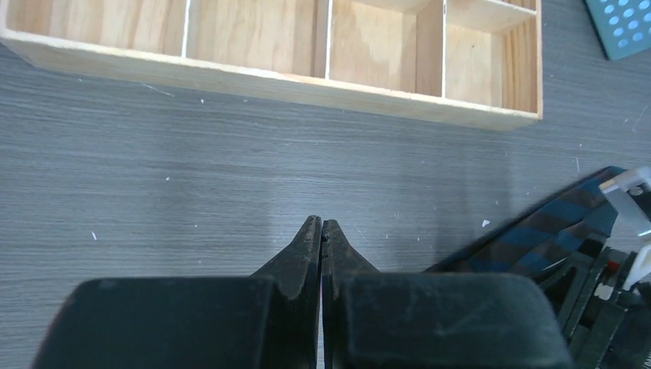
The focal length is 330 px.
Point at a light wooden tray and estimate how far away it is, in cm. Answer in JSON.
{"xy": [434, 61], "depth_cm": 31.0}
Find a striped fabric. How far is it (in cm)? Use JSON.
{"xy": [546, 234], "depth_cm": 36.1}
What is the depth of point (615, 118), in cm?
41.7
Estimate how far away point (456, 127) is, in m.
0.352
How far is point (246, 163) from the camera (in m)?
0.291
